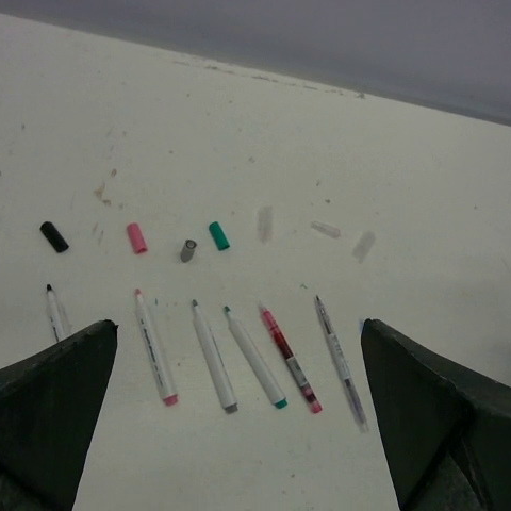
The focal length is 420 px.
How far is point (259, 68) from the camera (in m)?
0.60
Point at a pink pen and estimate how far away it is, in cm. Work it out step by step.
Pixel: (268, 319)
Endpoints: (260, 304), (318, 412)
Size in the image = √((318 − 260)² + (412 − 304)²) = 123 px
Actual size ≈ 12.1 cm
Distance = focal length × actual size ÷ size in the image = 420 × 12.1 ÷ 123 = 41.3 cm
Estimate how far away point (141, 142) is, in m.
0.47
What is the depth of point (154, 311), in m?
0.40
